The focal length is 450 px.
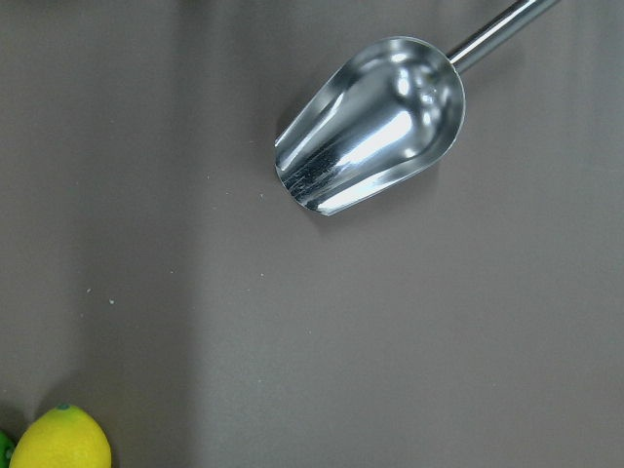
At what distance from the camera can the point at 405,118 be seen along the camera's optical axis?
339 millimetres

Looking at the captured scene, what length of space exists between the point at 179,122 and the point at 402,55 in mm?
175

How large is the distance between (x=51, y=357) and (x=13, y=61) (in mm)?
227

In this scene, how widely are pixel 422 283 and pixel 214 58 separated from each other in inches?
9.63

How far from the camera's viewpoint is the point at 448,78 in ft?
1.071

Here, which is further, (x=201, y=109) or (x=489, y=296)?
(x=489, y=296)

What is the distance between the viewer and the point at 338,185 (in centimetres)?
34.6

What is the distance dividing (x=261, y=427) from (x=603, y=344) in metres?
0.301

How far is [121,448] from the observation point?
14.13 inches

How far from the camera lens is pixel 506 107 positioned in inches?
14.60

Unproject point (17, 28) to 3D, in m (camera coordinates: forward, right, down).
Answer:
(0.335, -0.221, -0.153)

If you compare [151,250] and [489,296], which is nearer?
[151,250]

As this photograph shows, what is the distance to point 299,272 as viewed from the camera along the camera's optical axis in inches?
14.30

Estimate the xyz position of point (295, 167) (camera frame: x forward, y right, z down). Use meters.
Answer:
(0.345, -0.013, -0.050)

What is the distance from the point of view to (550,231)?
1.246 feet

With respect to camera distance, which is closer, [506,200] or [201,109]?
[201,109]

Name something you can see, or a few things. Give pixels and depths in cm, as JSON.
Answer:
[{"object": "scoop", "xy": [375, 123], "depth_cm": 33.8}]

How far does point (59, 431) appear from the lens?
311 millimetres
